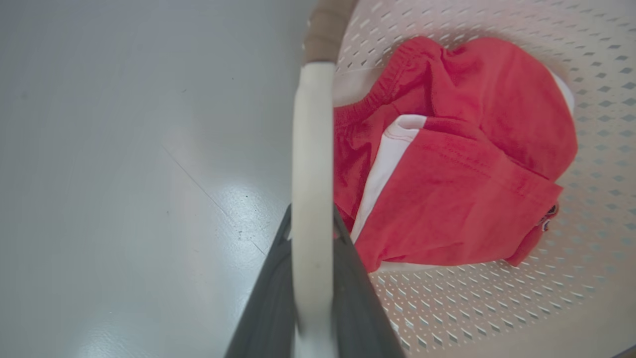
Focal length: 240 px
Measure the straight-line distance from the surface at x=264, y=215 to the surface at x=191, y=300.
11.3 cm
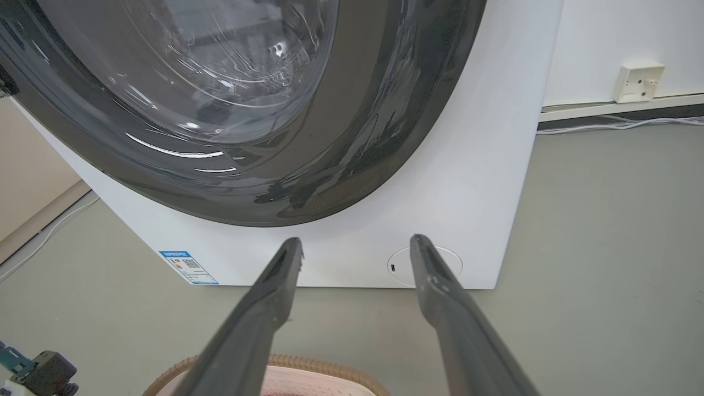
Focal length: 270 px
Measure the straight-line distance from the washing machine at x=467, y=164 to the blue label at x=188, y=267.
50.3 cm
